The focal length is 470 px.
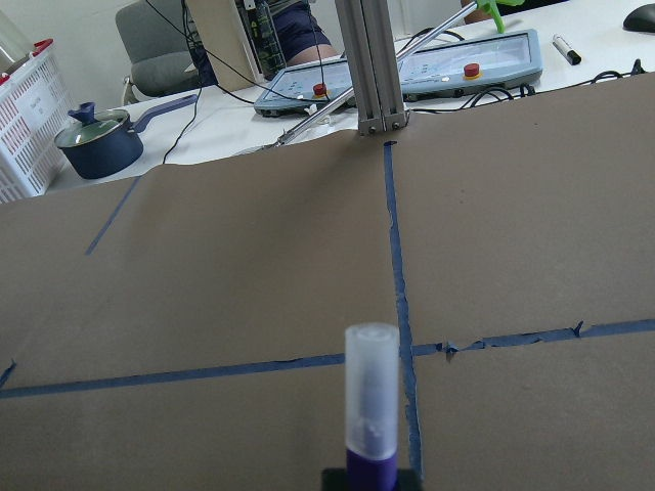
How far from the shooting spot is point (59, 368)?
46.5cm

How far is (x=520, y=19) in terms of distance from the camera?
1145mm

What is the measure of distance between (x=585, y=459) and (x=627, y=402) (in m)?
0.051

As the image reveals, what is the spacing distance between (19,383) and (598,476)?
0.499 meters

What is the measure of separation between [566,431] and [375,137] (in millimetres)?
458

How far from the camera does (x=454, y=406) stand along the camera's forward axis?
333 millimetres

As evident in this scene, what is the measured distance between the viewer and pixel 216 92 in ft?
4.221

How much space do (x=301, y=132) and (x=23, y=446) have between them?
0.687 meters

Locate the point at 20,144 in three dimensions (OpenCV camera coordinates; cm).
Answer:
(-64.0, -20.7, 98.1)

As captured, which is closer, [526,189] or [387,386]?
[387,386]

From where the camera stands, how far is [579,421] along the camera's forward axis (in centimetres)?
30.4

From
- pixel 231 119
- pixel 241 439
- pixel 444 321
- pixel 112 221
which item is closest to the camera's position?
pixel 241 439

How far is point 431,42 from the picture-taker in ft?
3.633

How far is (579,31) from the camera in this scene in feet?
3.302

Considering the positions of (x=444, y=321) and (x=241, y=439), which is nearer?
(x=241, y=439)

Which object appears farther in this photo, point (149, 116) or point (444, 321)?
point (149, 116)

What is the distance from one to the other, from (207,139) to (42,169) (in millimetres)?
366

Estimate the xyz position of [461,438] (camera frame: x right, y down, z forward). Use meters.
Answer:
(0.088, 0.130, 0.315)

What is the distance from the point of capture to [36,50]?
114.6 centimetres

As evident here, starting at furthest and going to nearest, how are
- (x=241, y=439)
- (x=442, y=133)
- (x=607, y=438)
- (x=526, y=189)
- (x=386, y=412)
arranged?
1. (x=442, y=133)
2. (x=526, y=189)
3. (x=241, y=439)
4. (x=607, y=438)
5. (x=386, y=412)

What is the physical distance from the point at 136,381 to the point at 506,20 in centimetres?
117.5

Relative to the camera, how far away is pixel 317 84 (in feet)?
3.324

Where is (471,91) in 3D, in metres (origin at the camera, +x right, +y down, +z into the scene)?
(0.272, -0.291, 0.904)
